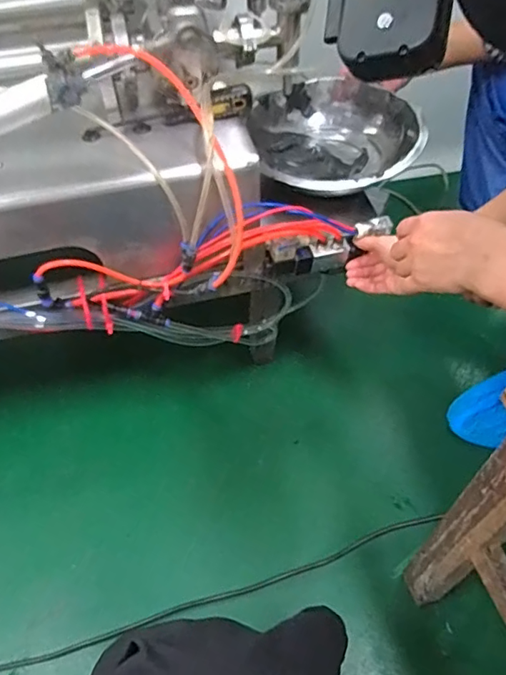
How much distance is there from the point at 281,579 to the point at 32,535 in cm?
38.2

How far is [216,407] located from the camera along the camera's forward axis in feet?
3.05

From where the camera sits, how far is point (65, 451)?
0.89 m

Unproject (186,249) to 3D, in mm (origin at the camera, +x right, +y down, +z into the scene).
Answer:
(-77, -102, 630)

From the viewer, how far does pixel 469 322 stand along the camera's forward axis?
103.4 cm

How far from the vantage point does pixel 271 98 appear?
80.8 centimetres

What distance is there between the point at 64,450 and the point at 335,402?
18.23 inches

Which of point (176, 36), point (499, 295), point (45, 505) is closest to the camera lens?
point (499, 295)

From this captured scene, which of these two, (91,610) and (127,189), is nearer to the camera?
(127,189)

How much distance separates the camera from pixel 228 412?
92.2 centimetres

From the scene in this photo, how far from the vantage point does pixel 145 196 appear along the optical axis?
61.0 centimetres

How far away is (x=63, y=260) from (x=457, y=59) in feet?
2.06

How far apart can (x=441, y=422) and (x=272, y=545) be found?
0.35 meters

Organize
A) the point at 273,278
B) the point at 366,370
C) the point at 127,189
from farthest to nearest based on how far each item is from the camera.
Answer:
the point at 366,370 → the point at 273,278 → the point at 127,189

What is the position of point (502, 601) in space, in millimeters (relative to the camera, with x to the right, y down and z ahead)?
(231, 245, 500)

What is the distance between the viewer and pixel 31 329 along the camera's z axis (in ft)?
2.39

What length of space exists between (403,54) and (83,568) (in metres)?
0.78

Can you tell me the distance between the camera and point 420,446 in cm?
87.9

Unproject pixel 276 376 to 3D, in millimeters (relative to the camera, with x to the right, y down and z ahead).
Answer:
(41, 69, 961)

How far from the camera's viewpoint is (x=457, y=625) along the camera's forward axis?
701mm

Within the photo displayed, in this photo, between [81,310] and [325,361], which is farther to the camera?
[325,361]

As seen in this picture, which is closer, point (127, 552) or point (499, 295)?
point (499, 295)

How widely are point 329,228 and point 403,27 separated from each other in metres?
0.44
